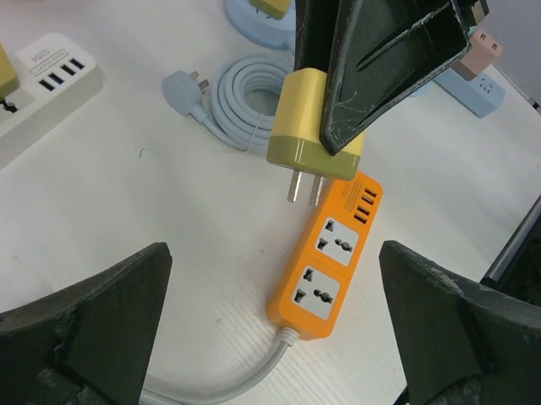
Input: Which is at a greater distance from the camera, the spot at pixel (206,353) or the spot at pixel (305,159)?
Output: the spot at pixel (206,353)
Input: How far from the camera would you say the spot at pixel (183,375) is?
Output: 0.269 m
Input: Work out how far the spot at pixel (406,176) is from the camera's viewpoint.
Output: 0.403 m
